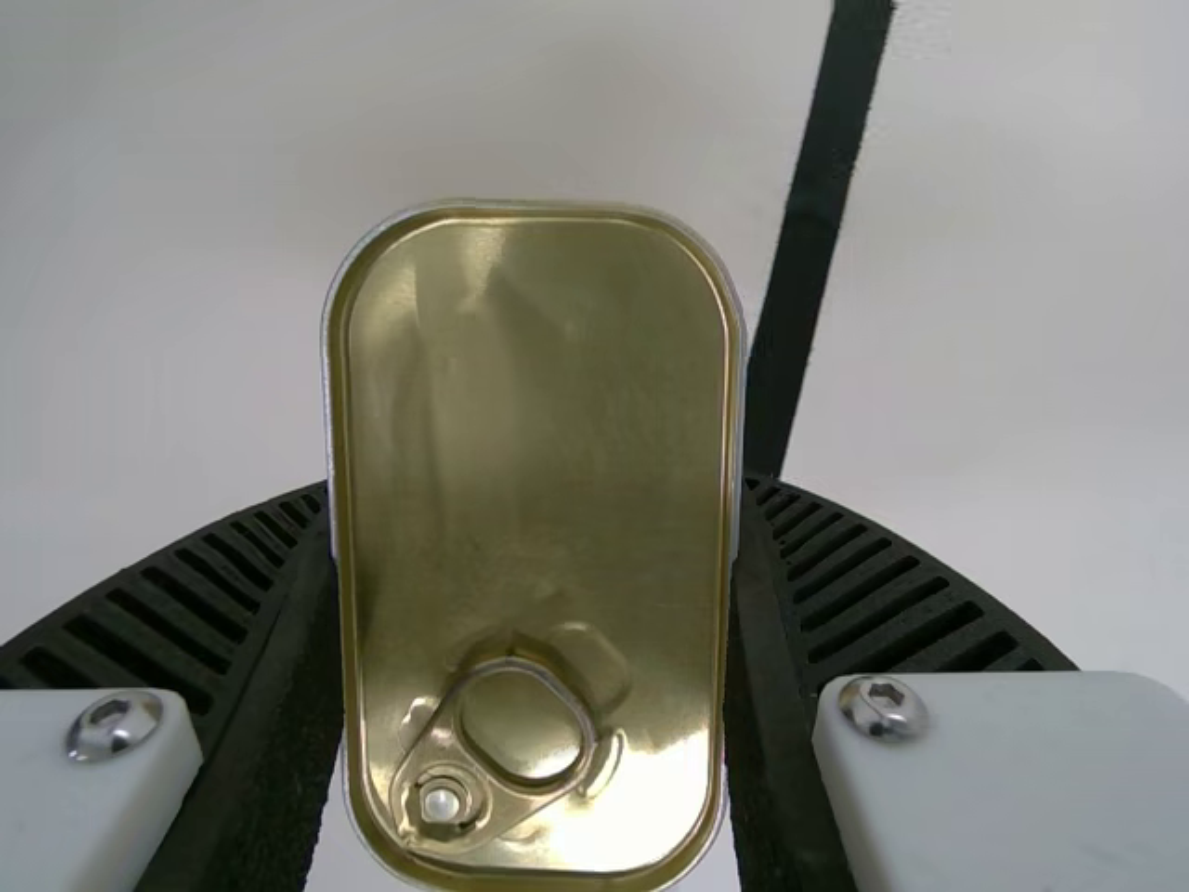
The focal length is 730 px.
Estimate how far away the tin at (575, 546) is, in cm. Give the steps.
Actual span: about 5.2 cm
Edges: (333, 546), (732, 546)
Apparent span = 732 - 333 = 399 px
Distance = focal length * actual span / apparent span = 730 * 5.2 / 399 = 9.5 cm
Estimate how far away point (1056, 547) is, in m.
0.24
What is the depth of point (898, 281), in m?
0.24
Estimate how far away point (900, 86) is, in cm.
23.4
